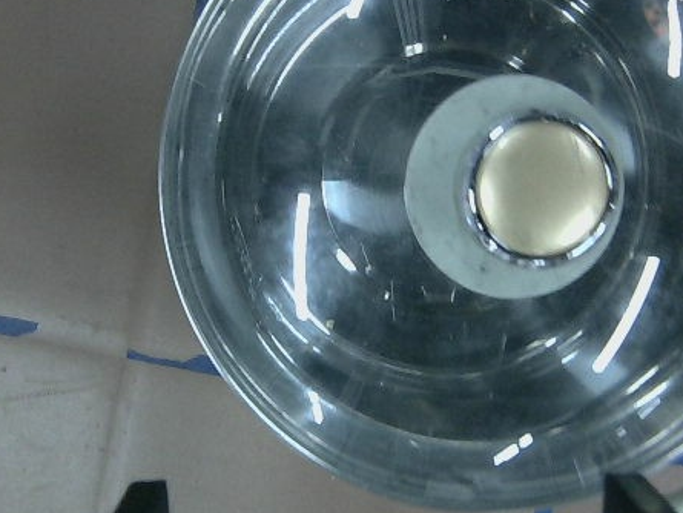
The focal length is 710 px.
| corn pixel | not visible |
